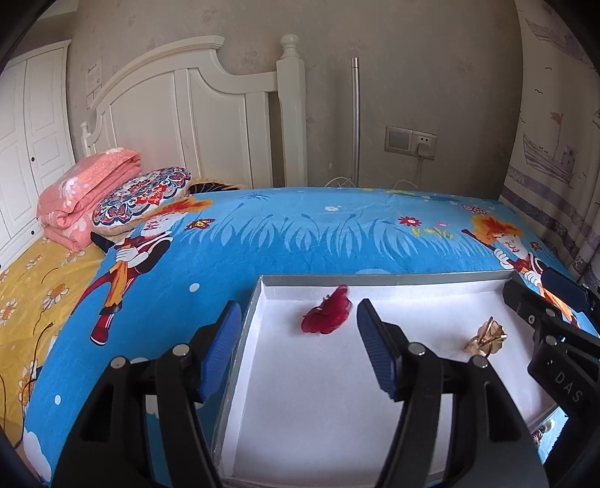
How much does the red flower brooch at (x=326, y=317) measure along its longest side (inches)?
1.7 inches.
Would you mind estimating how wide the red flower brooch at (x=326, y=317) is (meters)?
0.025 meters.
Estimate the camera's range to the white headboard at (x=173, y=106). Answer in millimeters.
705 millimeters.
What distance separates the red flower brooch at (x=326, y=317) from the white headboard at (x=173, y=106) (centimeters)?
97.2 centimeters.
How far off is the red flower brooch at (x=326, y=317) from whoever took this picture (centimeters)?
18.1 centimeters.
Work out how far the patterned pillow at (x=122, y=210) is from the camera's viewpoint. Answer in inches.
19.6 inches.
